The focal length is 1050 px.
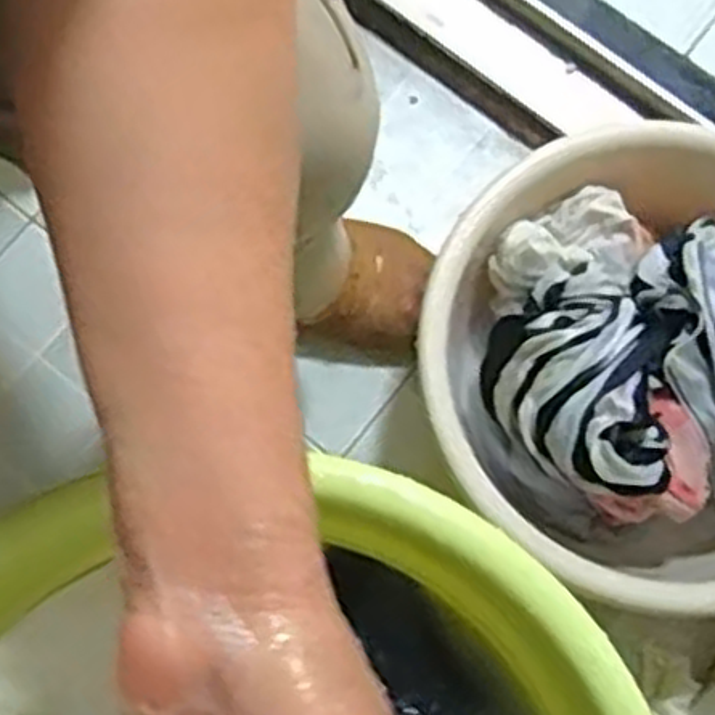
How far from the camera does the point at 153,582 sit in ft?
0.944

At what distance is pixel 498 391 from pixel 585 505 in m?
0.111

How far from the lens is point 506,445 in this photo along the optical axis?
740mm

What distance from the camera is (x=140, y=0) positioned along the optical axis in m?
0.287

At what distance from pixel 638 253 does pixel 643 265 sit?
0.013m

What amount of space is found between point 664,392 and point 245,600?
17.89 inches

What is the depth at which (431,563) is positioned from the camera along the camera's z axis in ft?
1.590

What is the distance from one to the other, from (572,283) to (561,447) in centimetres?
12.5

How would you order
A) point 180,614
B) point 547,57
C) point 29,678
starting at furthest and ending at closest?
1. point 547,57
2. point 29,678
3. point 180,614

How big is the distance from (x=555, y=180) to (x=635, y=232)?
66 millimetres

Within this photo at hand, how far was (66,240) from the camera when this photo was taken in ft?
1.017

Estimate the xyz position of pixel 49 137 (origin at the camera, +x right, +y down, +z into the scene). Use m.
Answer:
(-0.090, -0.064, 0.308)

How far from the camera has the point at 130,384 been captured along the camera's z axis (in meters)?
0.296

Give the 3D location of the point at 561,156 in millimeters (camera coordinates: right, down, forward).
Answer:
(141, -138, 729)

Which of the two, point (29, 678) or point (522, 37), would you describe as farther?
point (522, 37)

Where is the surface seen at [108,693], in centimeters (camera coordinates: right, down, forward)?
(-11.5, 15.5, 48.0)

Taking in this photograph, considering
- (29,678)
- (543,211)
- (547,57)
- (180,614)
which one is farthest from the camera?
(547,57)

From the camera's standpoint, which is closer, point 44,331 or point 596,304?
point 596,304

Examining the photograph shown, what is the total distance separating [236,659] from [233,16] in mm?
179

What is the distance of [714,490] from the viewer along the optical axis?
68.9 cm

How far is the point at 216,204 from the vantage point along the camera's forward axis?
0.969ft

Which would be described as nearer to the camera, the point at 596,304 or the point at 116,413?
the point at 116,413

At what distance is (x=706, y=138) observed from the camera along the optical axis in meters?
0.721
